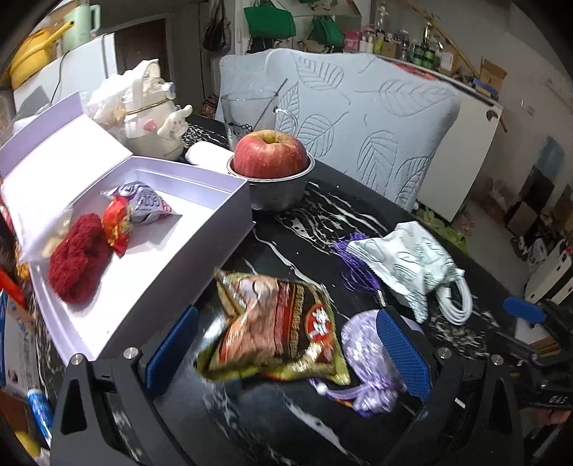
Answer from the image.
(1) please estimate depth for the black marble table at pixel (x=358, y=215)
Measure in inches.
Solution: 10.1 in.
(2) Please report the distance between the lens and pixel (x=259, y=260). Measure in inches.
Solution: 8.2 in.
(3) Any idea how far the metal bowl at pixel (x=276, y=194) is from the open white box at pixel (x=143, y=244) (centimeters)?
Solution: 16.0 cm.
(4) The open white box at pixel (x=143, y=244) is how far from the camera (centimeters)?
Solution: 21.2 cm.
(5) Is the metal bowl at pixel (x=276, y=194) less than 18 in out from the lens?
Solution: Yes.
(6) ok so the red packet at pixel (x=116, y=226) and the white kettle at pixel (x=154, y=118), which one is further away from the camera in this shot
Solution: The white kettle.
